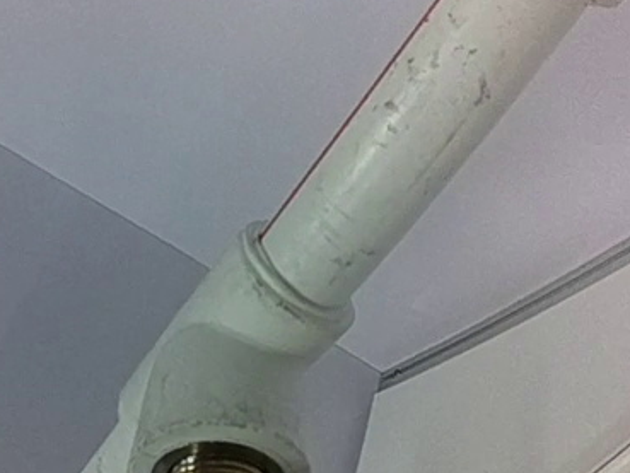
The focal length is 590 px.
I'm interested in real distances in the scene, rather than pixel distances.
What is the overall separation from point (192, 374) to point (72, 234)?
0.657 metres

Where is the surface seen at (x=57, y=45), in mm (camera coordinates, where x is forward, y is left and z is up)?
(591, 279, 220)

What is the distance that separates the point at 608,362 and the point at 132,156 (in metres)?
0.574

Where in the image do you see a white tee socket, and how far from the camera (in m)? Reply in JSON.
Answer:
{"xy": [224, 374], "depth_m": 0.113}

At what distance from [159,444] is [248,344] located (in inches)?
1.15

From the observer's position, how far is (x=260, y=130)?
61.8cm

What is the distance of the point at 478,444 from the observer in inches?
23.46

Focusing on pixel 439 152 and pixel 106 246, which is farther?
pixel 106 246

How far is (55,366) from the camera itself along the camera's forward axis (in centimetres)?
61.0

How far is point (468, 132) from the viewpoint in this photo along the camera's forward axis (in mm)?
111

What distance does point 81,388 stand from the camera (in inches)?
24.17

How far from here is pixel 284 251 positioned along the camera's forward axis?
118 mm

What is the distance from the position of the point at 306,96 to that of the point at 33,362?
16.41 inches

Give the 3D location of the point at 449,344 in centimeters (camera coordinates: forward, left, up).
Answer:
(77.2, -18.4, -14.1)

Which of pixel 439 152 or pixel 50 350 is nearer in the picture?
pixel 439 152

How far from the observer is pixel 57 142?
70.1 centimetres

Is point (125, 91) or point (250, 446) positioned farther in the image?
point (125, 91)

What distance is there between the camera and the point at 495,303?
723 mm
